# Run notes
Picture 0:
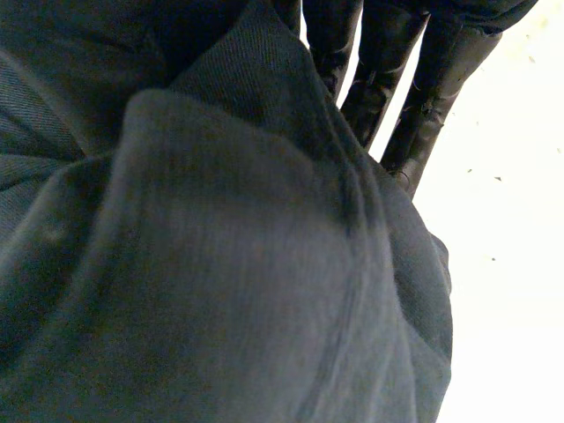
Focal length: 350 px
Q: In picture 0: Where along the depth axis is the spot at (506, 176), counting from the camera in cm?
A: Approx. 49.5 cm
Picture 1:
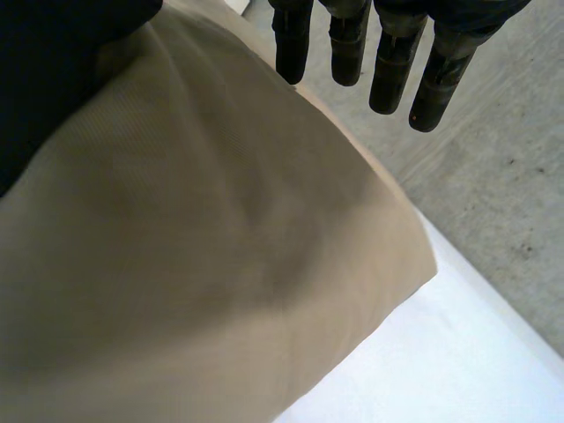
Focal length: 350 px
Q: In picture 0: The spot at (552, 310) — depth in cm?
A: Approx. 45.9 cm
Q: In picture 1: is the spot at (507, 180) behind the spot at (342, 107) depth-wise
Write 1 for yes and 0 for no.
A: 0
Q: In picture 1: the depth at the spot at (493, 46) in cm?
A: Approx. 55.0 cm
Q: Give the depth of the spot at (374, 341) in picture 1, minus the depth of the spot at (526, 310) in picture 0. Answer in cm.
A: -30.5 cm
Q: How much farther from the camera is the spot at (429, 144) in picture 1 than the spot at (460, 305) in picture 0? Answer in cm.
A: 9.6 cm
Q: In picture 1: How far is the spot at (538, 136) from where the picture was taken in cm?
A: Approx. 51.2 cm
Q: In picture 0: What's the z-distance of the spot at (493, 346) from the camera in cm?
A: Approx. 46.9 cm
